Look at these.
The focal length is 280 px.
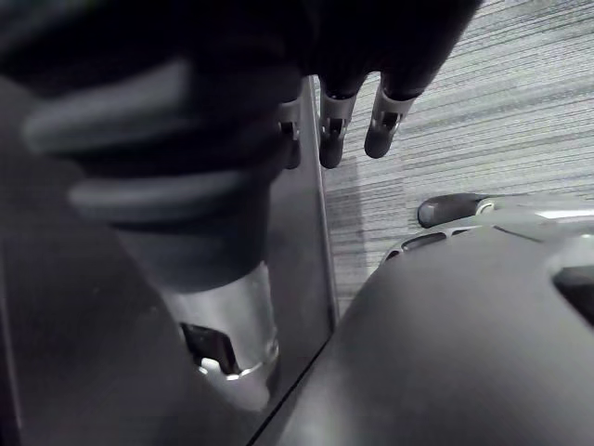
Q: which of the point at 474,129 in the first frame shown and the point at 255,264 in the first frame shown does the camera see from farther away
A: The point at 474,129 in the first frame shown sits farther back.
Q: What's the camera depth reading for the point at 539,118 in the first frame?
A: Approximately 47.3 cm.
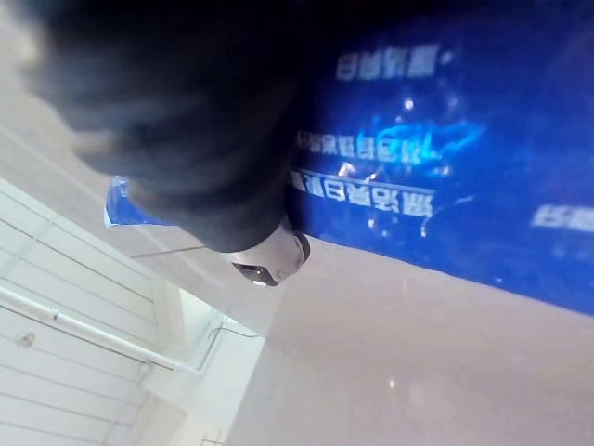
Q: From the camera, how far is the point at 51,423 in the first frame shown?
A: I'd estimate 10.2 cm.
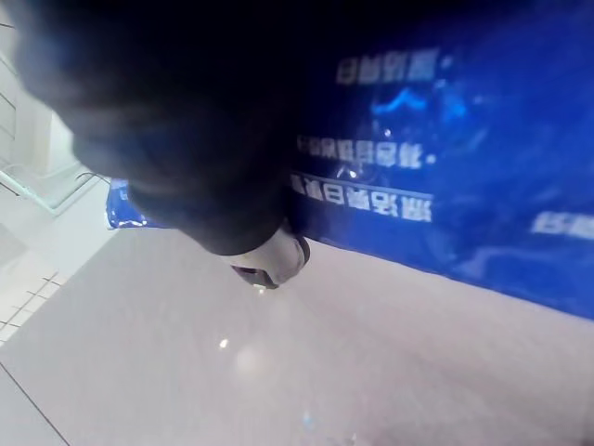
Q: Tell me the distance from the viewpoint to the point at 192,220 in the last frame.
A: It's 6.5 cm away.
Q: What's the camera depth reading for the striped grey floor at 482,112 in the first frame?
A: Looks like 50.8 cm.
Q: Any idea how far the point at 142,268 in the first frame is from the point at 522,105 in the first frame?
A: Around 64.8 cm, point to point.
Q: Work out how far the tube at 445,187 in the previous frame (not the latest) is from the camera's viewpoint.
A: I'd say 5.3 cm.
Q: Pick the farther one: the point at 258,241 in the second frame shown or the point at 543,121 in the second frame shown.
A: That's the point at 258,241 in the second frame shown.
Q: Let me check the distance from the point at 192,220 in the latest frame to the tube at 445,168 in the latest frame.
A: They're about 5.5 cm apart.
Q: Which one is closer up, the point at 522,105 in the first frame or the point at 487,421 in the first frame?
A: The point at 487,421 in the first frame, it seems.
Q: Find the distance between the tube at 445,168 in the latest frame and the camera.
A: The tube at 445,168 in the latest frame sits about 5.6 cm away.
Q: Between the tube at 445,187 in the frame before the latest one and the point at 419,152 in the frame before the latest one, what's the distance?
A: About 0.8 cm.
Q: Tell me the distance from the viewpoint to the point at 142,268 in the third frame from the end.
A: Depth: 6.1 cm.
